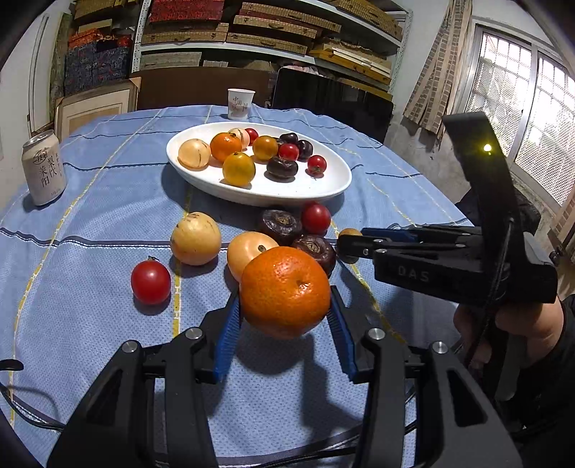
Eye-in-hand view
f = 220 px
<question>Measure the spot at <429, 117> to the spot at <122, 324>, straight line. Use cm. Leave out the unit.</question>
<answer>176.1</answer>
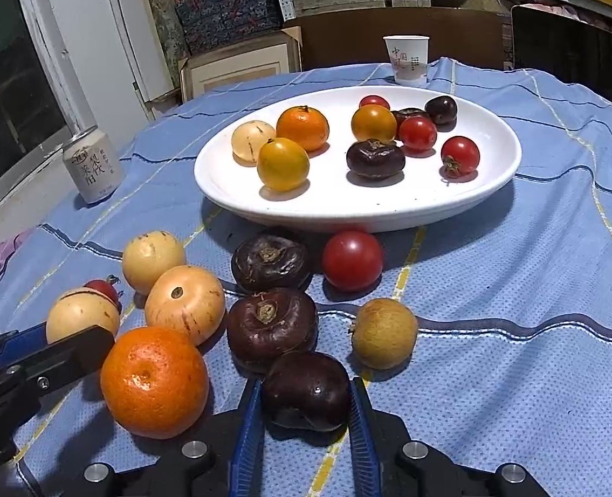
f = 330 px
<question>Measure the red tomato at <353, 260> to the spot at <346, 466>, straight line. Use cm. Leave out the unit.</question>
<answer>9.2</answer>
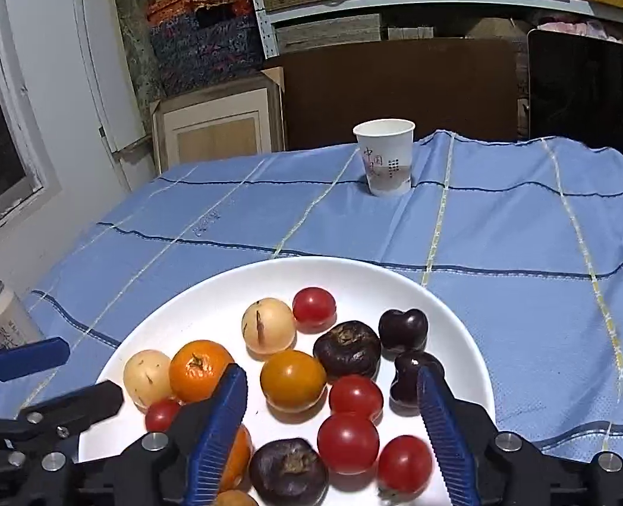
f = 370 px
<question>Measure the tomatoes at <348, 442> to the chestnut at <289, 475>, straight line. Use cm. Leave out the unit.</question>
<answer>3.5</answer>
